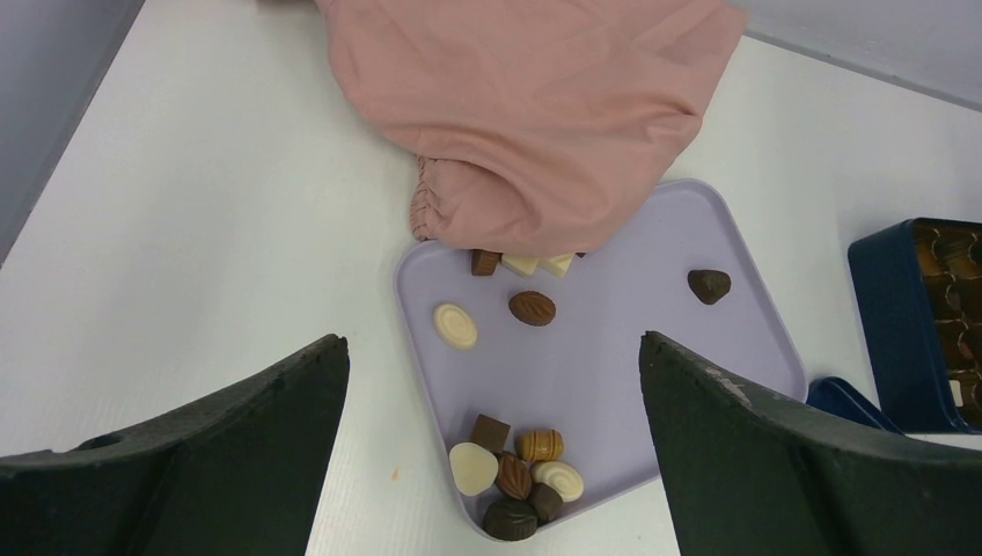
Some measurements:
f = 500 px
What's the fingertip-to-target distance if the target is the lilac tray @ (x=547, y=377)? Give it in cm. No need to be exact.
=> 24
